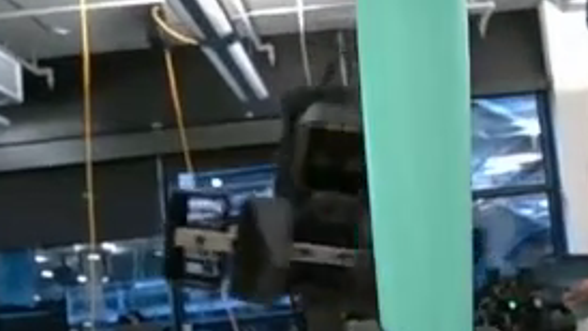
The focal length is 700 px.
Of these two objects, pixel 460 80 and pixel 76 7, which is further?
pixel 76 7

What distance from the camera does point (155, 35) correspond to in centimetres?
504.9

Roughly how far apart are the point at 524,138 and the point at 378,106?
196.54 inches

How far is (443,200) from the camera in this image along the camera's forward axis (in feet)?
0.295

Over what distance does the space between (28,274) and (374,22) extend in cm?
503.0

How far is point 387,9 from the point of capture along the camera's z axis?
9.1 cm

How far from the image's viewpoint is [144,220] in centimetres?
478.7

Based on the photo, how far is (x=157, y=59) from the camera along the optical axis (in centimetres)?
509.9

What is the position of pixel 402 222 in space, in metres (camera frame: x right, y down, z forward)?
(0.014, 0.008, 0.091)

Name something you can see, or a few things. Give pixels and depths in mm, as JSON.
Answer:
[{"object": "teal spoon", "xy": [410, 168], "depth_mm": 90}]

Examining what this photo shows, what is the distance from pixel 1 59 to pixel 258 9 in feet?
6.028

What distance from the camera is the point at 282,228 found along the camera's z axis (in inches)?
14.64

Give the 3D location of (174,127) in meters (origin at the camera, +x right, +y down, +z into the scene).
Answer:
(-0.804, -0.245, 4.949)

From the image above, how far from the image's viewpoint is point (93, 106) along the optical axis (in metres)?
5.035

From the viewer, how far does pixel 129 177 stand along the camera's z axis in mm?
4881

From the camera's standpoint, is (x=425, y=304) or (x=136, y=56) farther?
(x=136, y=56)

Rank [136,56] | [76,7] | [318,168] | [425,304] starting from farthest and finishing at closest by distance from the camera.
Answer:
[136,56], [76,7], [318,168], [425,304]
